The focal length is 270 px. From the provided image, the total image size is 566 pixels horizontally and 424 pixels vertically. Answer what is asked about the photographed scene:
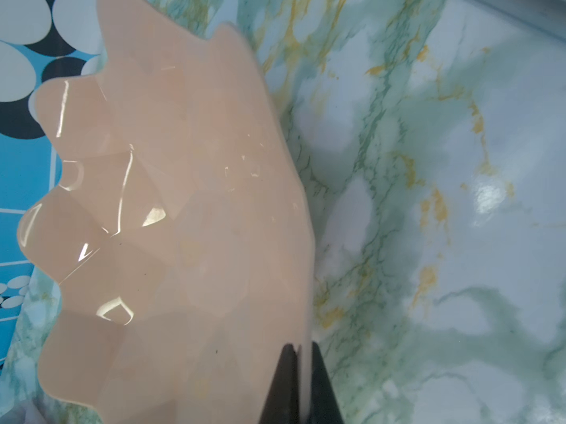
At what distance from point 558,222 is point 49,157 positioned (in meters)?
0.454

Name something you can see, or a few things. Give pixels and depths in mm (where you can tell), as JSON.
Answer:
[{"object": "glossy peach wavy dish", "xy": [162, 222]}, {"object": "marble-print worktop", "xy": [493, 222], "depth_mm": 109}]

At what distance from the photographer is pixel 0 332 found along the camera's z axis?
45.0cm

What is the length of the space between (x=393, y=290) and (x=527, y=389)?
0.201 feet

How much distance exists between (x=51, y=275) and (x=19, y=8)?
0.715 ft

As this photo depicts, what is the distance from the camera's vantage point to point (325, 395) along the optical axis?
66 mm

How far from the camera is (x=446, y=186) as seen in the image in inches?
4.62

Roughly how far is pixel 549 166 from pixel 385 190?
63 millimetres

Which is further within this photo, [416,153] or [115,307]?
[115,307]

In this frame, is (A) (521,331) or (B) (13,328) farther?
(B) (13,328)

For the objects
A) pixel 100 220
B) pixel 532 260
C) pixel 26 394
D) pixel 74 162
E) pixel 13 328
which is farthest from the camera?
pixel 13 328

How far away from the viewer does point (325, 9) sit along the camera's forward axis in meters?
0.142

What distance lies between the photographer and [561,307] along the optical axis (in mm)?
99

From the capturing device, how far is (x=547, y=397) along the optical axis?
0.103 meters

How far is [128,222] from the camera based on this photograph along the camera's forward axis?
21.8cm

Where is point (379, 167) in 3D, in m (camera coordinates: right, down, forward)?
(0.049, -0.021, 0.132)

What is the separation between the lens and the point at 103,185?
203 mm

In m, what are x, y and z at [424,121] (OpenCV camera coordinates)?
(0.066, -0.040, 0.120)
